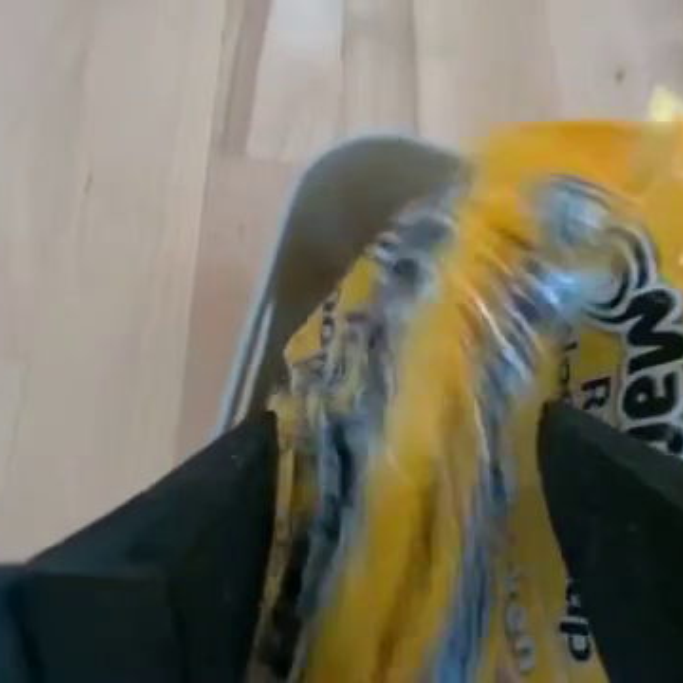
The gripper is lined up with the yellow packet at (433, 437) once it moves 0.2 inches right and 0.2 inches up.
